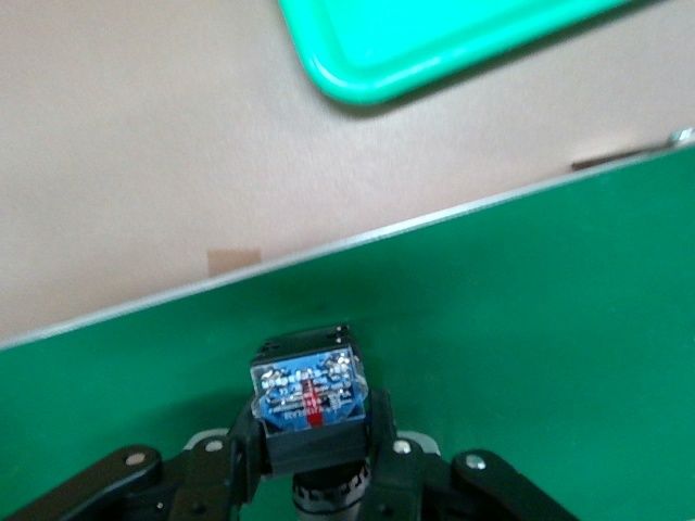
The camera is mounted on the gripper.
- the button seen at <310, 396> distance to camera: 13.8 centimeters
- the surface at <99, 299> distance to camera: 23.1 centimeters
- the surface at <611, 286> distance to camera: 15.7 centimeters
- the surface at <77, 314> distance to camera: 23.2 centimeters
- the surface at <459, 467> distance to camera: 10.7 centimeters
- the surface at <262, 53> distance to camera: 21.2 centimeters
